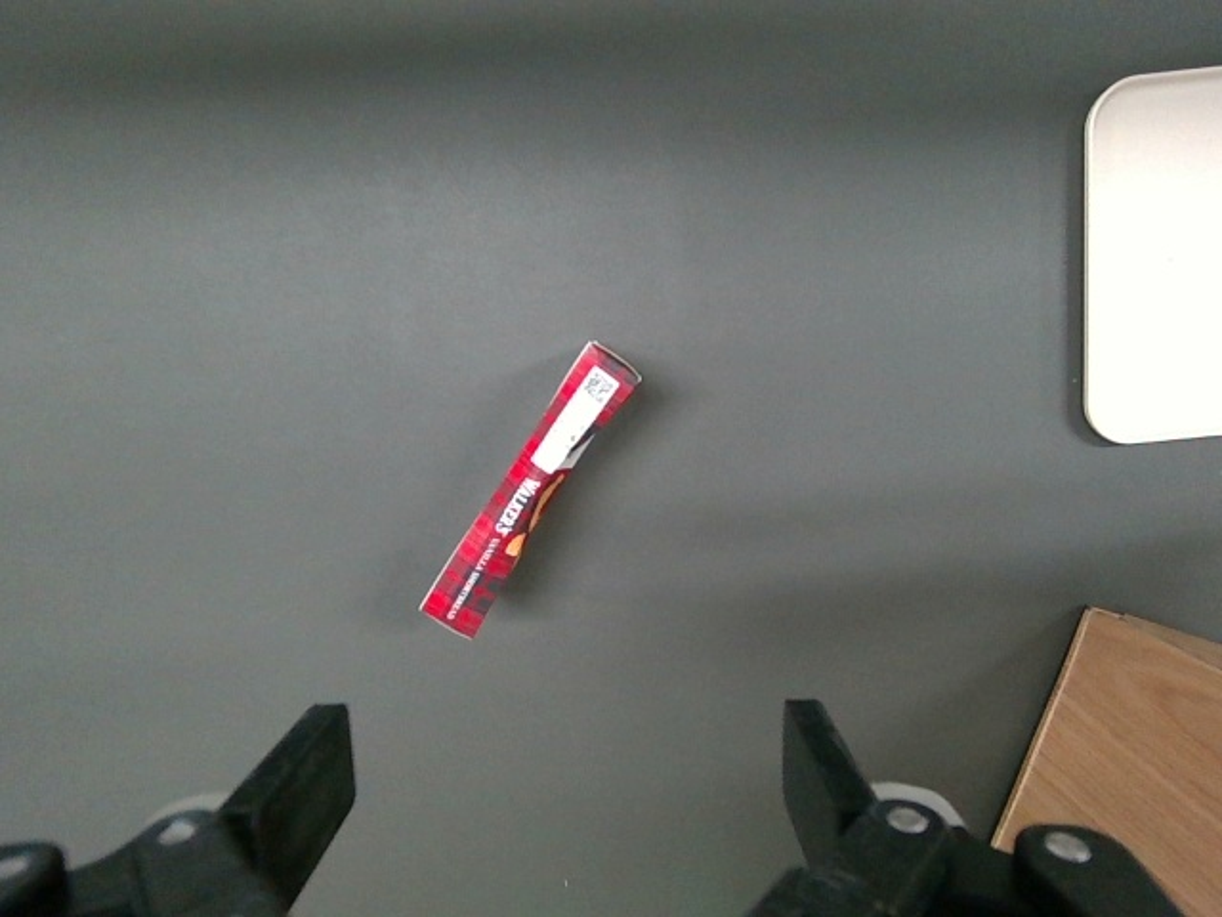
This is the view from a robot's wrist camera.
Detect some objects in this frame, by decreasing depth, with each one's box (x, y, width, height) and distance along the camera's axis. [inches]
white plastic tray: [1085, 67, 137, 376]; 20.9 in
red plaid box: [420, 342, 220, 296]; 18.6 in

